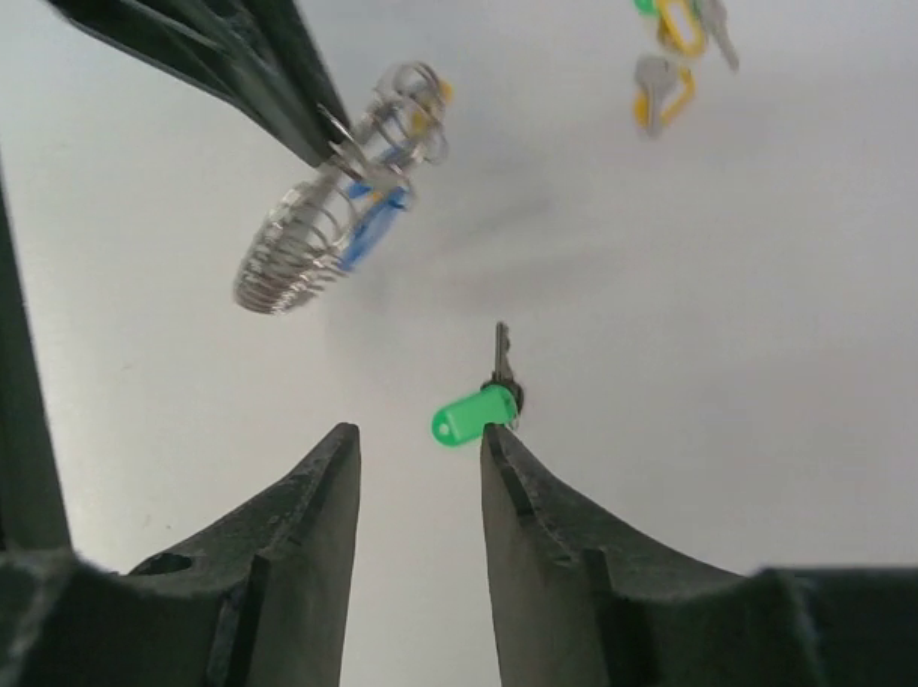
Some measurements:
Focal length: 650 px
In this photo, which edge of the yellow tag seen at column 685, row 33 faces toward the green key seen at column 485, row 406: right or left? Answer in JSON.
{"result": "left"}
A robot computes the horizontal offset from the green key seen at column 485, row 406 to the yellow tag seen at column 685, row 33 in image pixels, with x increasing rightward. Is that offset negative or positive? Answer in JSON.
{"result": "positive"}
